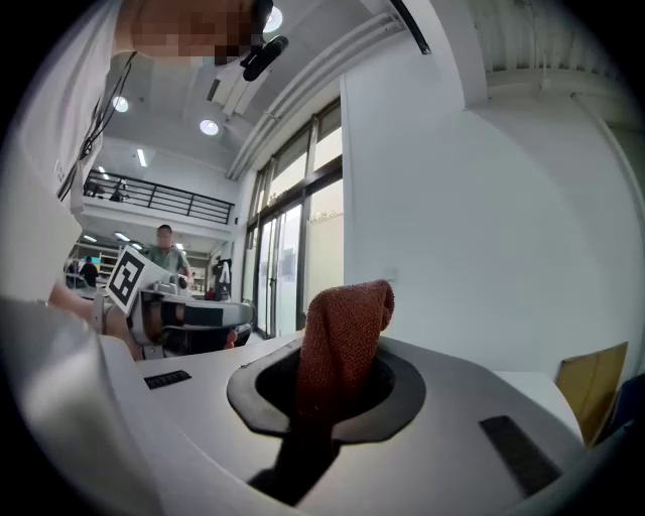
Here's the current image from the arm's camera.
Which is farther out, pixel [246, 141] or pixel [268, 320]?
pixel [246, 141]
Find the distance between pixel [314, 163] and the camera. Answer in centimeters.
237
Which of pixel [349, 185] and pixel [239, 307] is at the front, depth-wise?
pixel [239, 307]
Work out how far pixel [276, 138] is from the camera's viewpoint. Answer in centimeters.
333
